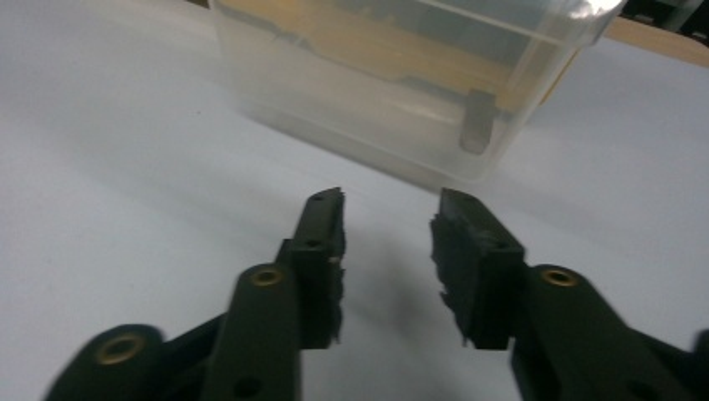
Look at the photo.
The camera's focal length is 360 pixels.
What's farther from the viewpoint: the spot at pixel x=612, y=127 or the spot at pixel x=96, y=196?
=> spot at pixel x=612, y=127
What's farther from the viewpoint: the spot at pixel x=666, y=72 or the spot at pixel x=121, y=166?
=> spot at pixel x=666, y=72
What's farther from the viewpoint: the spot at pixel x=624, y=101 or the spot at pixel x=84, y=296?
=> spot at pixel x=624, y=101
Looking at this photo, what's the depth of the spot at pixel x=193, y=76, in centimeters? Digits only.
=> 19.4
How far do you reckon the spot at pixel x=84, y=296 is from the spot at pixel x=666, y=72, in centimeters? Digits only.
=> 34.7
What is the direct line distance between the spot at pixel x=612, y=127 and the spot at pixel x=121, y=166, in centimeters? Digits only.
=> 25.4
